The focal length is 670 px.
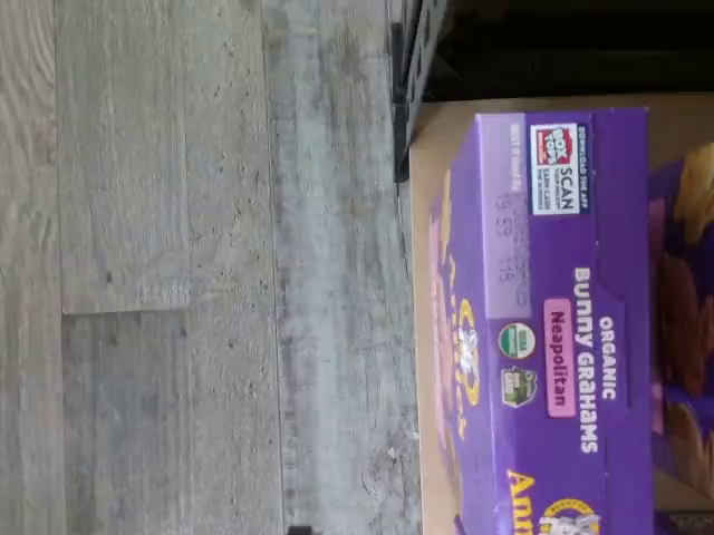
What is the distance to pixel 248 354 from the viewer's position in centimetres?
45.1

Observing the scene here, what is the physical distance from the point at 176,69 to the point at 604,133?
0.35 metres

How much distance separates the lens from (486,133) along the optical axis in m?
0.18

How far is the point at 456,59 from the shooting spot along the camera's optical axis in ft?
1.09

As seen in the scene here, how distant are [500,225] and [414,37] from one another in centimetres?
19.5

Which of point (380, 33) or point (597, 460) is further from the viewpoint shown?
point (380, 33)

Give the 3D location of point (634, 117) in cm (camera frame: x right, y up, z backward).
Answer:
(7.3, 4.4, -18.4)

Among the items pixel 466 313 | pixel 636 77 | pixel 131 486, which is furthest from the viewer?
pixel 131 486

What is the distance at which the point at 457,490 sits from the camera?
255 mm

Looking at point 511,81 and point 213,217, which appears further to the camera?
point 213,217

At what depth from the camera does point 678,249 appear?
281mm

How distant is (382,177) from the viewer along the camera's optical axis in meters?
0.46

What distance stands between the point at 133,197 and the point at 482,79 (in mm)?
248

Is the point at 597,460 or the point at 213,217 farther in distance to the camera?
the point at 213,217

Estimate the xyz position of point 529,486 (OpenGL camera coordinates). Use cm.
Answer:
(4.3, -5.5, -18.0)

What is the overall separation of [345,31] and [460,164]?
0.918 ft

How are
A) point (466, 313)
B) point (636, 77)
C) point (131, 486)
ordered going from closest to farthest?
point (466, 313)
point (636, 77)
point (131, 486)

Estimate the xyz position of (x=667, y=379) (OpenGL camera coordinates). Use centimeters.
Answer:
(12.8, -4.2, -28.8)

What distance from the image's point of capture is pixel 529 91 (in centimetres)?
36.6

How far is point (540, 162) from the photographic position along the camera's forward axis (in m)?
0.18

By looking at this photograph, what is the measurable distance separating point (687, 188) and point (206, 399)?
316 millimetres

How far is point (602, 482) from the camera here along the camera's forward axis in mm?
180

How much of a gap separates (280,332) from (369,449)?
99mm
